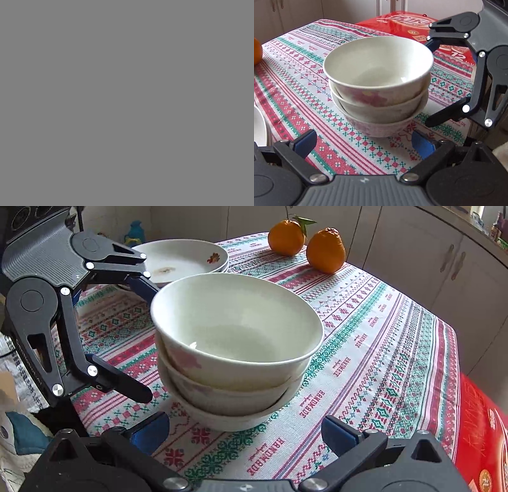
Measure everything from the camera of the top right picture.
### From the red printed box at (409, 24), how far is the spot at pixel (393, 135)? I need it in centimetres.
45.7 cm

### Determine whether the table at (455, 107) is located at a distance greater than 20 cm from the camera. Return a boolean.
False

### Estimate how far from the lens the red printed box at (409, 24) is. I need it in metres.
0.508 m

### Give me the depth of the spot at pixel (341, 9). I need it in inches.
37.6 in

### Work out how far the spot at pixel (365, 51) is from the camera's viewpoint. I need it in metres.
0.191 m

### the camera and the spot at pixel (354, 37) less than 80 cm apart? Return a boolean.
True

